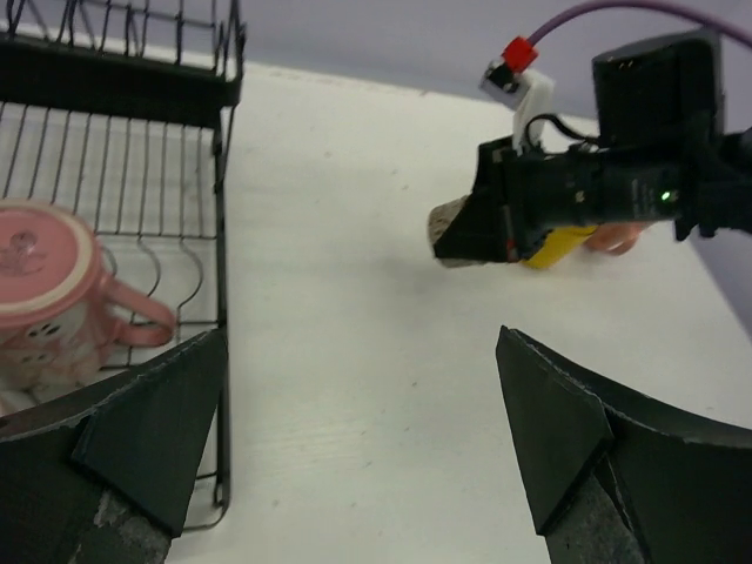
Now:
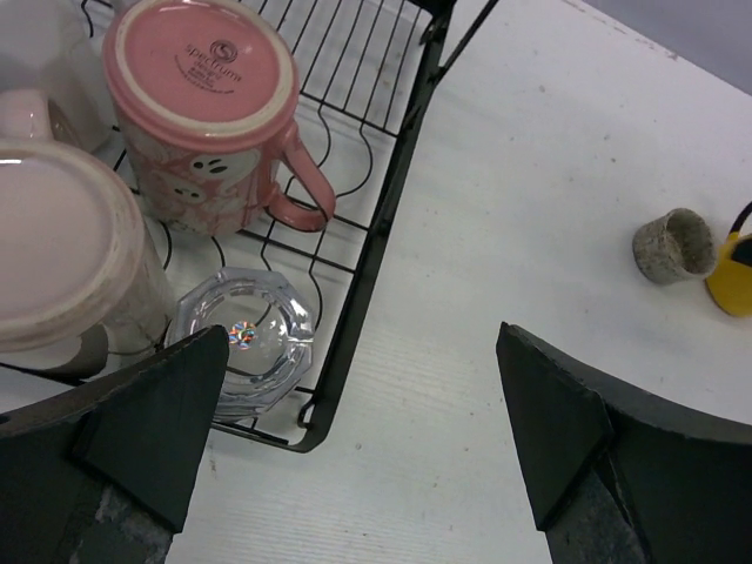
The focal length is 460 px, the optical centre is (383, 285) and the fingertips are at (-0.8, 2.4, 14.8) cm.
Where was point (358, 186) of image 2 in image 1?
[196, 289]
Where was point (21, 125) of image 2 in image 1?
out of view
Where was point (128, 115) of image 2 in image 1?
out of view
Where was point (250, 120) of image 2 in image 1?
[66, 283]
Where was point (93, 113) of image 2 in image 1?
out of view
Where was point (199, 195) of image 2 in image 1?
[46, 356]
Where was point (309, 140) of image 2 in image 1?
[139, 269]
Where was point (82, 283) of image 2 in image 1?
out of view
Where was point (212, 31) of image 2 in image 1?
[7, 229]
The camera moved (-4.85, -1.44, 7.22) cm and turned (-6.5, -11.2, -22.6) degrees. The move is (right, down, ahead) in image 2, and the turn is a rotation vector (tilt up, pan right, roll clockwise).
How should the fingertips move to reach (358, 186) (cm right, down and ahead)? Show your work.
Match in image 1: (196, 289)
Lens distortion: small
Corrected for the turn = (196, 289) rotated by (6.5, 11.2, 22.6) degrees = (312, 187)
Parallax in x = 312 - 358 = -46 px
Pixels from centre = 312 - 383 = -71 px
Depth = (focal length * move right - pixels from centre * move ahead) / parallax = (460 * (-4.85) - (-71) * 7.22) / (-46) = (-2231 - (-512.62)) / (-46) = -1718.38 / (-46) = 37.4 cm
Right of the camera = (x - centre x) * depth / focal length = (358 - 383) * 37.4 / 460 = -2.0 cm
Down from the camera = (y - centre y) * depth / focal length = (186 - 285) * 37.4 / 460 = -8.0 cm
From the fingertips = (right, down, depth) - fingertips = (-2.0, -8.0, 37.4) - (-0.8, 2.4, 14.8) = (-1.2, -10.4, 22.6) cm
Is that point where the fingertips would close? no
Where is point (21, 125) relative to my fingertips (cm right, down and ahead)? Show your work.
Match in image 1: out of view, so can't triangulate
Estimated depth: about 19.8 cm
Right of the camera: about -15.8 cm
Down from the camera: about -7.0 cm
From the fingertips = (right, down, depth) - fingertips = (-15.8, -7.0, 19.8) - (-0.8, 2.4, 14.8) = (-15.0, -9.4, 5.0) cm
Is that point where the fingertips would close? no
